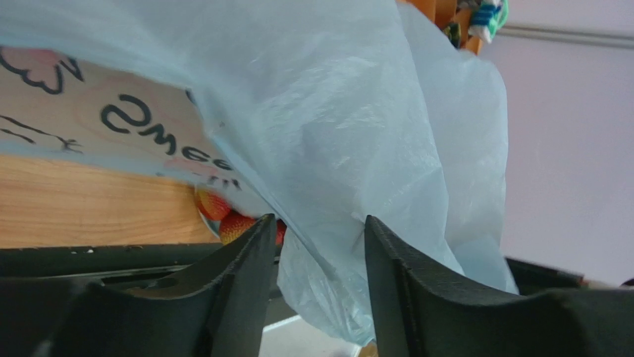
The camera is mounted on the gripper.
How far off is point 451,280 from whoever took this picture, in cm?
The distance from the camera to point 451,280 is 7.8 centimeters.
At what distance from the camera does point 548,35 appear, in cm?
From where the picture was taken, point 548,35 is about 88.1 centimeters away.
How far away from the viewer does point 51,234 sit, in cm?
The camera is separated from point 51,234 by 24.6 centimeters.
What depth would a depth sensor at the camera report for point 54,237, in cm?
The distance from the camera to point 54,237 comes out to 24.9 centimeters.
Any idea how far point 407,291 is from point 51,234, in cm?
distance from point 407,291 to point 51,234 is roughly 28.5 centimeters
